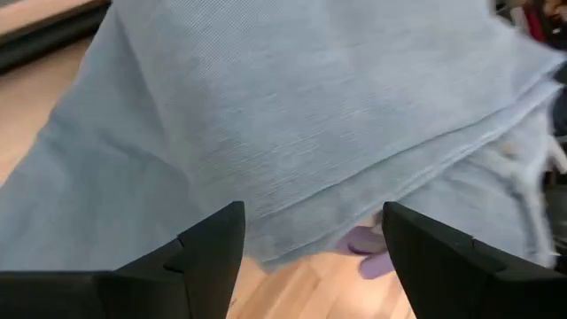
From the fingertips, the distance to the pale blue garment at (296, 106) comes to 65 millimetres.
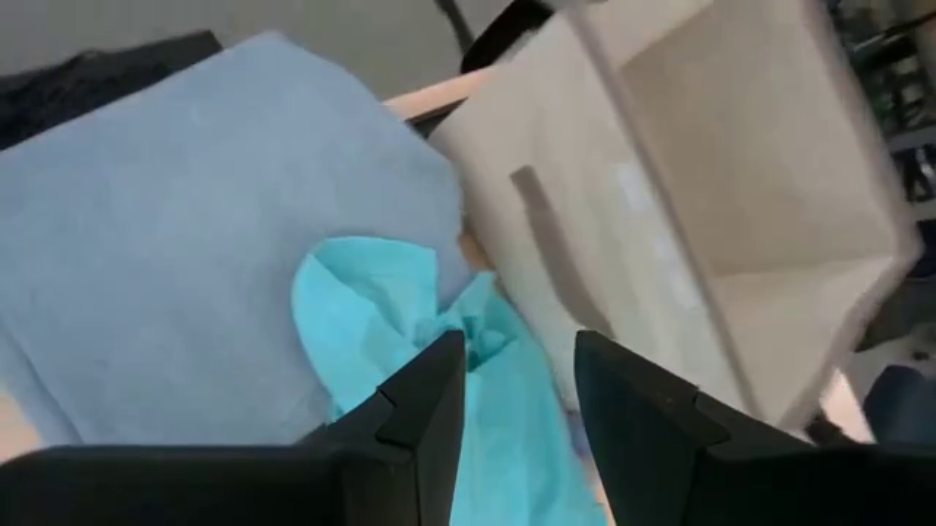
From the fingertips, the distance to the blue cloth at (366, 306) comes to 215 millimetres.
